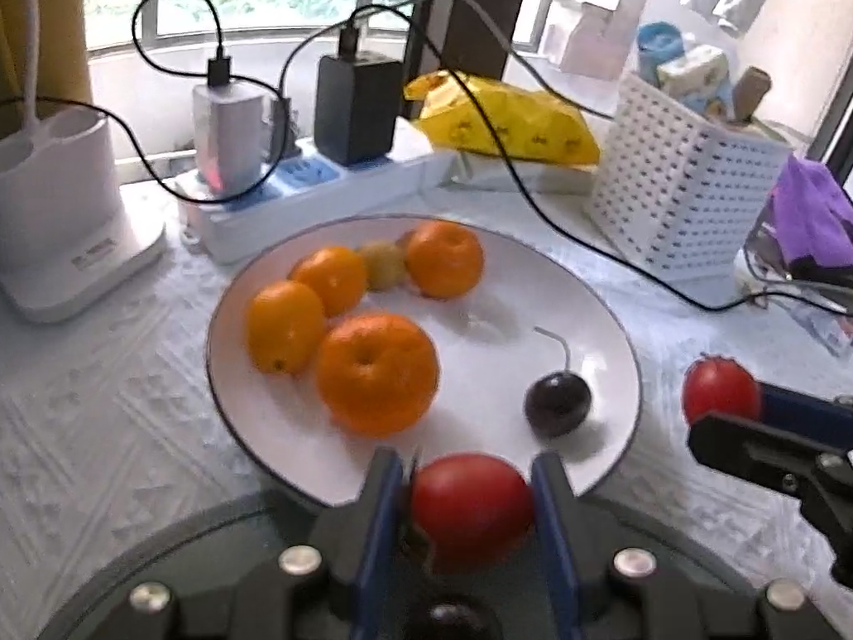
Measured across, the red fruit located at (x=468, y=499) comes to 26 millimeters.
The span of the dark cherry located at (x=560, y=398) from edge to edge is 27 millimeters.
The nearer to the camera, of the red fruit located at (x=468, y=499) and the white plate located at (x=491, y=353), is the red fruit.
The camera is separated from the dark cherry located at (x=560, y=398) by 193 millimeters.
